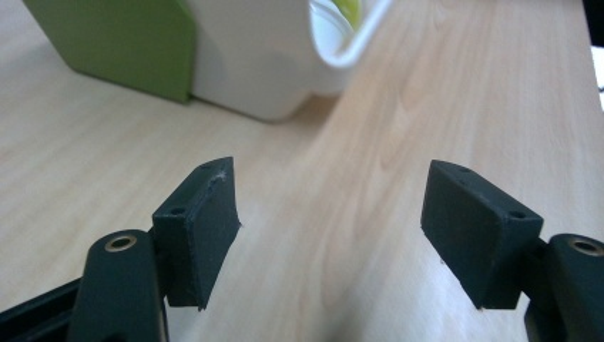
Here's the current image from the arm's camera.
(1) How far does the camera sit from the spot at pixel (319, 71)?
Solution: 16.3 centimetres, roughly.
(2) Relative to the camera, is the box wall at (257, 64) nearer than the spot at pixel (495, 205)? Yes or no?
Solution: No
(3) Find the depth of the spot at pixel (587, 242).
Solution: Depth: 6.5 centimetres.
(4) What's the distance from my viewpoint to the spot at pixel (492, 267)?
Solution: Somewhere near 7.2 centimetres.
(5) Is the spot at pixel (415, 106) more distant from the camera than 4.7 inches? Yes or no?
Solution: Yes
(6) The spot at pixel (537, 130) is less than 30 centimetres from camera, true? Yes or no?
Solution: Yes
